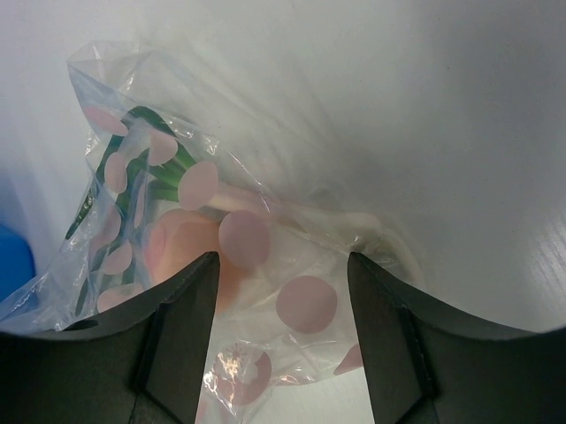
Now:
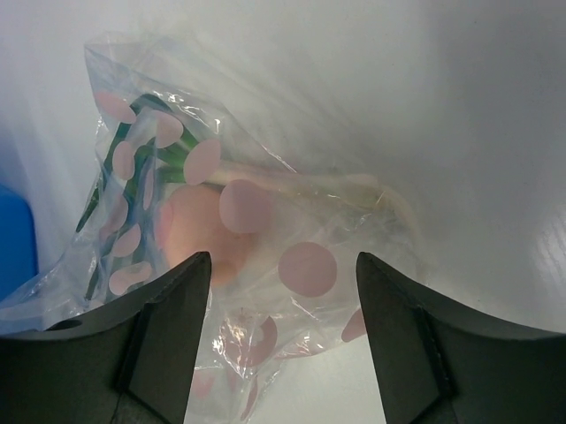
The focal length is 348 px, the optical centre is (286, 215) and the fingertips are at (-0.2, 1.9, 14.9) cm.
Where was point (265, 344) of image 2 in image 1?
[259, 382]
